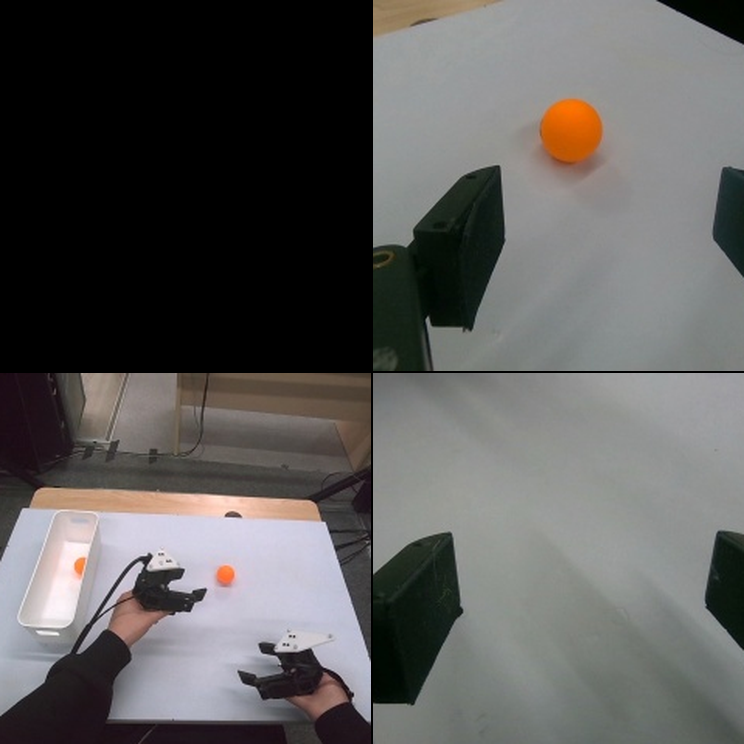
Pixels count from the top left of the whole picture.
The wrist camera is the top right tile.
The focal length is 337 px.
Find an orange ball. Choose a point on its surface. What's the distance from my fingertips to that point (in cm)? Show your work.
Where the fingertips would meet: at (605, 191), depth ≈ 11.2 cm
Orange ball: at (571, 130), depth ≈ 20.3 cm
Forward = object depth - fingertip depth = 20.3 - 11.2 = 9.1 cm
Right of the fingertips ≈ -1.2 cm
Down from the fingertips ≈ -3.5 cm
Distance = √(forward² + right² + down²) = √(9.1² + (-1.2)² + (-3.5)²) = 9.8 cm
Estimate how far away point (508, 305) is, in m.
0.163
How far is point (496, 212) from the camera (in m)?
0.094
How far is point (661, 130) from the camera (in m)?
0.264
